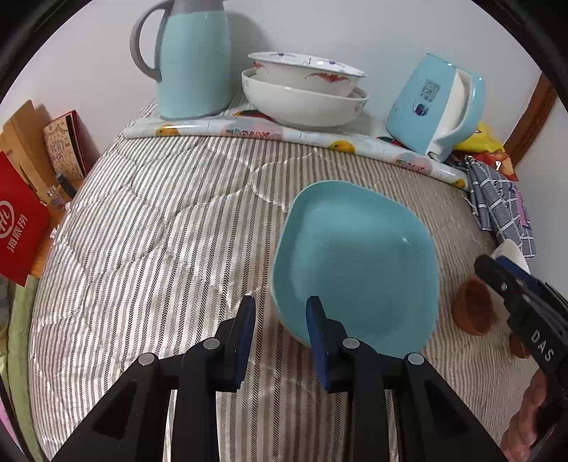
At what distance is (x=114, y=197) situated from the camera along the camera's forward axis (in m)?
0.20

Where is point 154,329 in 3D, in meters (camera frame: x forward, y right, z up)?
(0.145, -0.101, -0.066)

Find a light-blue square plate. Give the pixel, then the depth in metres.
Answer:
(355, 263), 0.182 metres

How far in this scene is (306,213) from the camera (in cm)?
18.3

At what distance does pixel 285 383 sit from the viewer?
0.461 feet

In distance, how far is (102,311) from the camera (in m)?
0.14

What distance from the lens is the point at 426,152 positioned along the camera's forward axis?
291mm

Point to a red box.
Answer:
(21, 220)

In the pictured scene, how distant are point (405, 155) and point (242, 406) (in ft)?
1.19

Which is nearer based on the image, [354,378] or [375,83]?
[354,378]

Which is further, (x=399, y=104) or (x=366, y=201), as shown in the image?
(x=399, y=104)

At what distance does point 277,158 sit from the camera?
0.25 meters

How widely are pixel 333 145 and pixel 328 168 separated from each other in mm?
41

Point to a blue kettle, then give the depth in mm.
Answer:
[437,107], 229 mm

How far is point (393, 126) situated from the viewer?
1.051 ft

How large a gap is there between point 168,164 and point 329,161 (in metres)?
0.20

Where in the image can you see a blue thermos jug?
(192, 60)

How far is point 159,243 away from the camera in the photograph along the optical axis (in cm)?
18.3

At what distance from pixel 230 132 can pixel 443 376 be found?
381 mm

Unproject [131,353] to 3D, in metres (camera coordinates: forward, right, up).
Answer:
(0.131, -0.121, -0.085)

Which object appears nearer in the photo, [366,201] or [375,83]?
[366,201]
